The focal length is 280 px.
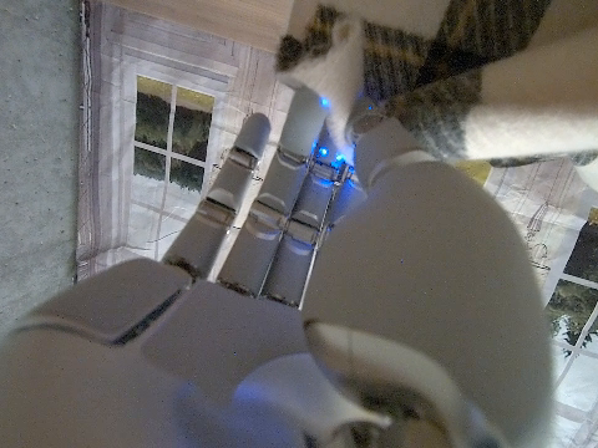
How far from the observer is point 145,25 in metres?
0.545

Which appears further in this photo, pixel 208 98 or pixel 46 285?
pixel 46 285

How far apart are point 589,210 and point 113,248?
1.002 m

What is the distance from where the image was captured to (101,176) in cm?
64.5

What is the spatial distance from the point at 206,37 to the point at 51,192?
486mm

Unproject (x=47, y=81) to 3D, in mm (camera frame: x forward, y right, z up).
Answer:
(581, -514, 269)

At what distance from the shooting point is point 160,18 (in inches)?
20.60

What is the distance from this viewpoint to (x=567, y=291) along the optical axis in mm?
522

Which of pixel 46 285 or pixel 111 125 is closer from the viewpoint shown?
pixel 111 125

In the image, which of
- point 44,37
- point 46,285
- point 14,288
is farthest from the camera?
point 46,285

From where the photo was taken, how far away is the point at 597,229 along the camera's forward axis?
0.499 meters

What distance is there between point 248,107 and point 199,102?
103 millimetres

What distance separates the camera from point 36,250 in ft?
2.132

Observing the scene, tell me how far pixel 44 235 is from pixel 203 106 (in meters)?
0.487

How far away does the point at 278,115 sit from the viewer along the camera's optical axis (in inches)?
21.34

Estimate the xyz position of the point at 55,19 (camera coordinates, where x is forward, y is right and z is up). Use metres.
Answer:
(0.561, -0.478, 0.371)

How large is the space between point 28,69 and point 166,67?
254 millimetres

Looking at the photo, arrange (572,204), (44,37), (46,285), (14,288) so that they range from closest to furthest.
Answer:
(572,204)
(44,37)
(14,288)
(46,285)

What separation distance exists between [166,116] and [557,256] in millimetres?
810

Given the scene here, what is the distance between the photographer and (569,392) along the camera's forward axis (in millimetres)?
555

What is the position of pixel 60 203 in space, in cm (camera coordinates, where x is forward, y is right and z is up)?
(67.8, -57.8, 4.5)

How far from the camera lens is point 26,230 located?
617 mm
